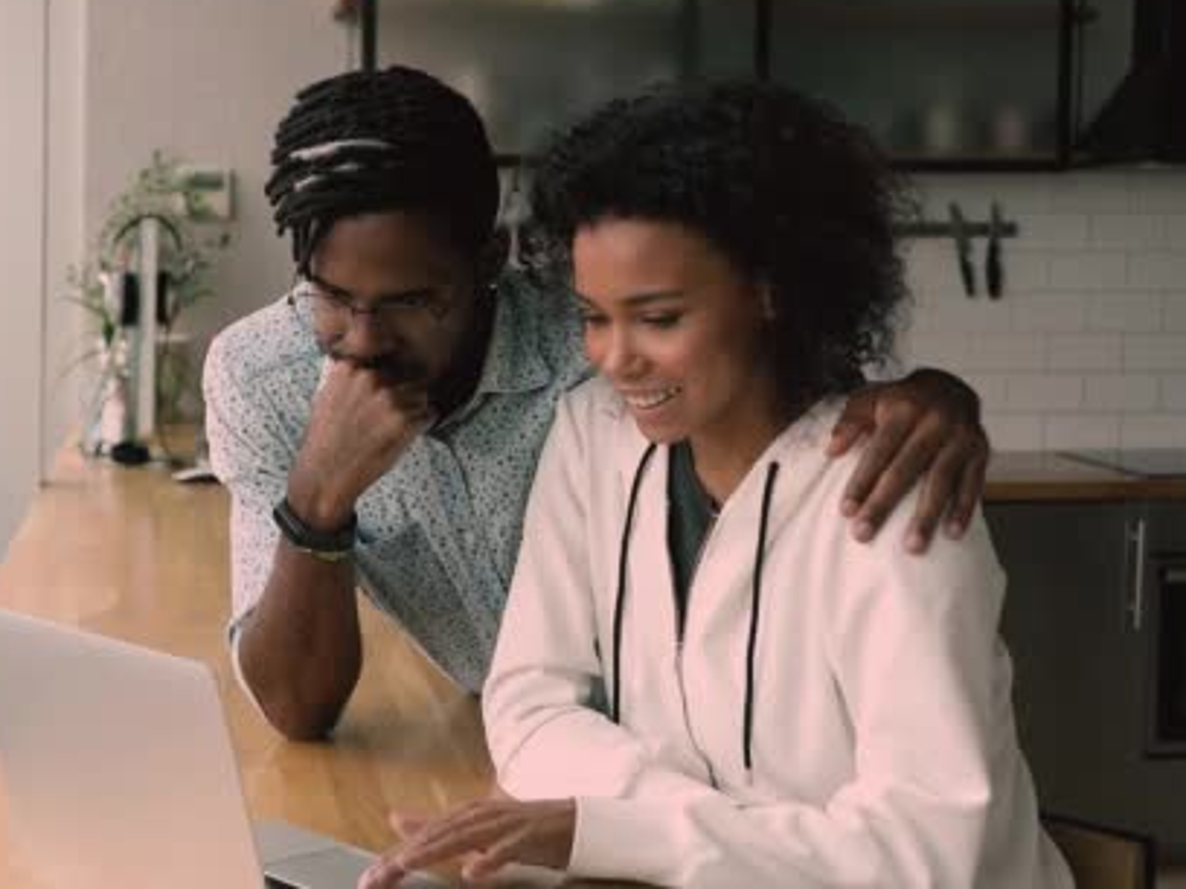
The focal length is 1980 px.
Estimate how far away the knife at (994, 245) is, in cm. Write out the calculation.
Edges: (997, 203), (993, 299)
Physical span across the line of sight ≈ 22.1 cm
Span in the image = √((997 - 993)² + (299 - 203)²) = 96 px
Depth = focal length × physical span / span in the image = 1980 × 22.1 / 96 = 455.8 cm
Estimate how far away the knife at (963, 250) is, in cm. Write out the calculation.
Edges: (954, 202), (973, 297)
Physical span across the line of sight ≈ 22.2 cm
Span in the image = √((973 - 954)² + (297 - 202)²) = 97 px
Depth = focal length × physical span / span in the image = 1980 × 22.2 / 97 = 453.2 cm
